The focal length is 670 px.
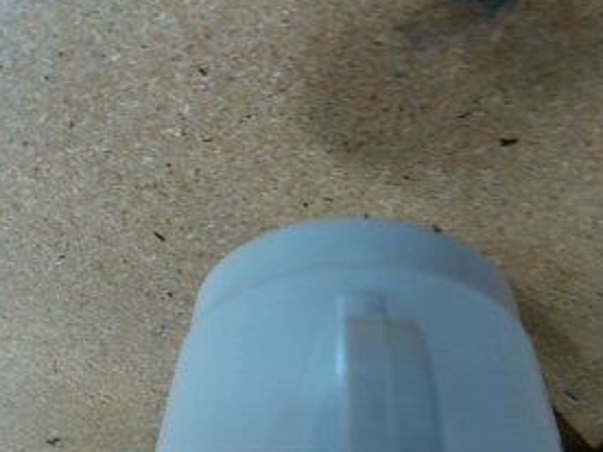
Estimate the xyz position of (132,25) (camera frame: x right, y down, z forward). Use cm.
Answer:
(-4.5, -5.4, 18.0)

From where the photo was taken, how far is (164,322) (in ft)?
0.869

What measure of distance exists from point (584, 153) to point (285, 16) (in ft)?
0.336

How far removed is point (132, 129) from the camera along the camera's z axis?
0.664 ft

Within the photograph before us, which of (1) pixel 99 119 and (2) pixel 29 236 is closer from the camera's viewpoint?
(1) pixel 99 119

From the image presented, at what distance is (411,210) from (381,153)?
0.027 m

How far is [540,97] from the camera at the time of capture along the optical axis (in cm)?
19.4

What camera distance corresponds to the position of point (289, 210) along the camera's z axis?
224 millimetres

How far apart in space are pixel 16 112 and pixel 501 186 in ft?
0.496

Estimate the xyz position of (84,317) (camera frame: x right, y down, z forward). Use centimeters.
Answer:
(-8.5, 3.6, 26.3)

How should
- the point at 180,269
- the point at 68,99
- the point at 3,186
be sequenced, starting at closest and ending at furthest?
1. the point at 68,99
2. the point at 3,186
3. the point at 180,269

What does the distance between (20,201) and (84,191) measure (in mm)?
22

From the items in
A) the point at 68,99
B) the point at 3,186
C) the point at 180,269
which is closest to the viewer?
the point at 68,99

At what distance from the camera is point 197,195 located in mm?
220

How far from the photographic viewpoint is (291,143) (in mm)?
205

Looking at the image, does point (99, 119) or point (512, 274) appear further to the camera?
point (512, 274)

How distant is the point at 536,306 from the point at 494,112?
0.310 ft

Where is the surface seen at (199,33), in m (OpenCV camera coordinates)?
(-0.027, -0.052, 0.181)

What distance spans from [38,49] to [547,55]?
14.0 centimetres

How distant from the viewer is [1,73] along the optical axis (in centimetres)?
19.0

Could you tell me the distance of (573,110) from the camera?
0.197 m

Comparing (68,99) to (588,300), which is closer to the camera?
(68,99)

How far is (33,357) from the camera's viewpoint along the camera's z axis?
0.281m
